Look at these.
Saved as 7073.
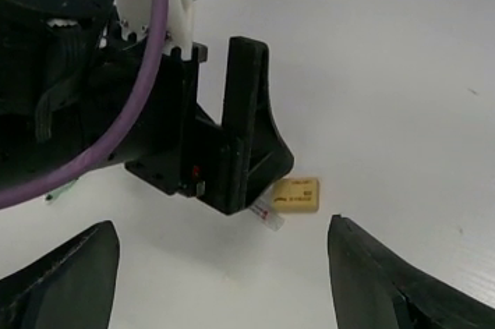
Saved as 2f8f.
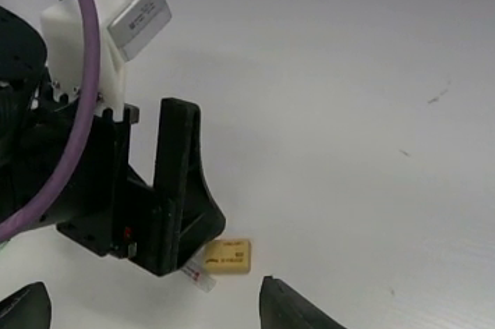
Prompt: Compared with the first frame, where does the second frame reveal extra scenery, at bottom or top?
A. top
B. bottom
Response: A.

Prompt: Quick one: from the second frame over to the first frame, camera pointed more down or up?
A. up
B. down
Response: B.

